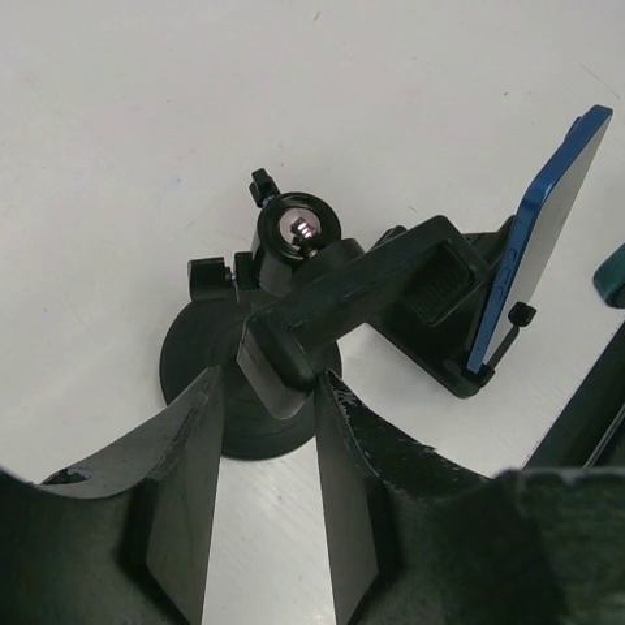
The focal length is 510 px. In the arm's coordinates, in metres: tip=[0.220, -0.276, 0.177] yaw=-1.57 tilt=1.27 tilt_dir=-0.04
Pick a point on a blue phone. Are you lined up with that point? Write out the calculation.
Blue phone: at (550, 195)
Where the gripper would land if it went straight down: (268, 379)
Gap right in the picture ~ 0.106 m
Gap up in the picture ~ 0.075 m
Picture right, in the arm's axes = (cos(yaw), sin(yaw)) = (cos(-1.57), sin(-1.57)) = (0.001, -1.000)
Picture up, in the arm's axes = (-sin(yaw), cos(yaw)) = (1.000, 0.001)
Move = gap right * picture right + gap up * picture up = 0.106 * (0.001, -1.000) + 0.075 * (1.000, 0.001) = (0.075, -0.106) m
Target = tip + move = (0.220, -0.276) + (0.075, -0.106) = (0.295, -0.382) m
Distance to move = sqrt(0.075**2 + (-0.106)**2) = 0.130 m
Lined up (within 0.02 m)? 0.130 >= 0.02, so no
